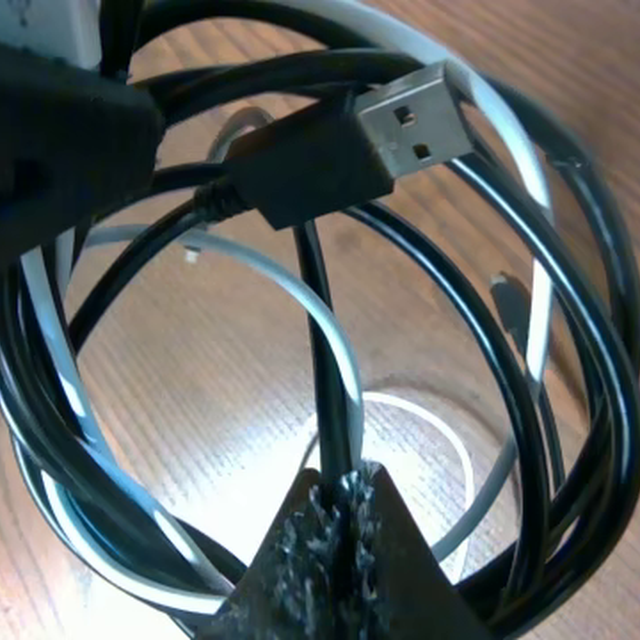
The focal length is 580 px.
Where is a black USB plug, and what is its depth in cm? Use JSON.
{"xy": [361, 136], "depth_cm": 7.6}
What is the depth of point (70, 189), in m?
0.07
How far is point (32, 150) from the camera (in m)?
0.07
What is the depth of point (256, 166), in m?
0.08
